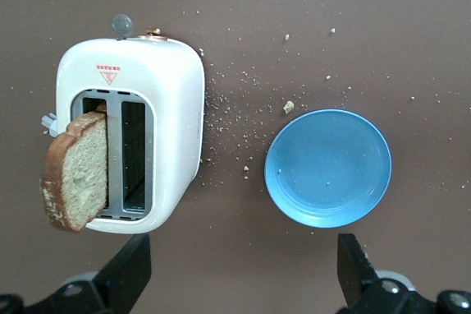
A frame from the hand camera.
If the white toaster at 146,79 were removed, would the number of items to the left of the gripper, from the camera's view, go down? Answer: Yes
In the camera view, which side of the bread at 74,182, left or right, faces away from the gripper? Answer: Left
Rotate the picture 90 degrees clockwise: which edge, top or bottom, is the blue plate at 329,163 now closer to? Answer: Bottom
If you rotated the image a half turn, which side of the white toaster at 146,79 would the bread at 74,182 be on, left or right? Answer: Right
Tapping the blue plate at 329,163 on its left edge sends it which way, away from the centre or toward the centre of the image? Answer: Away from the centre
